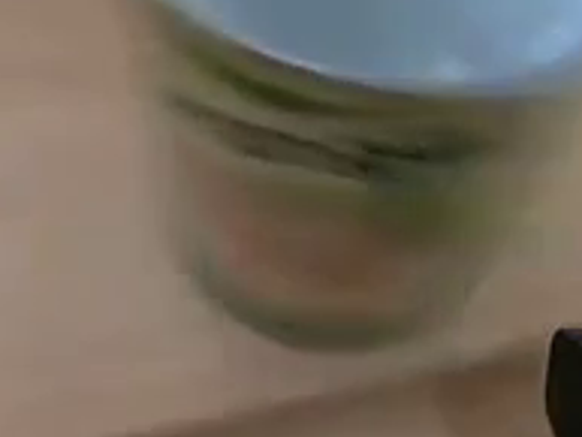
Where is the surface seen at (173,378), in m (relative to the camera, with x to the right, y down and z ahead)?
(-0.023, 0.030, 0.184)

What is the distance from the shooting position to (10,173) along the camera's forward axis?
20.0cm

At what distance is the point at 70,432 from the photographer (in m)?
0.179

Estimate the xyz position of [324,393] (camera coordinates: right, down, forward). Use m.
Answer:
(0.005, 0.032, 0.184)

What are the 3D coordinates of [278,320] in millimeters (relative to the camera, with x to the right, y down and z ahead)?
(-3, 19, 187)

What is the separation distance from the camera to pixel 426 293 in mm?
189

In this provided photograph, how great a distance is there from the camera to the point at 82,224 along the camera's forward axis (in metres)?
0.196

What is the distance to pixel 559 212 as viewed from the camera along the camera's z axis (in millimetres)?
201

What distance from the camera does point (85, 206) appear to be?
19.8 cm

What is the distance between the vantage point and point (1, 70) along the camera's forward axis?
8.29 inches

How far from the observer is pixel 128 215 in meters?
0.198

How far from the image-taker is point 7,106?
0.207 meters
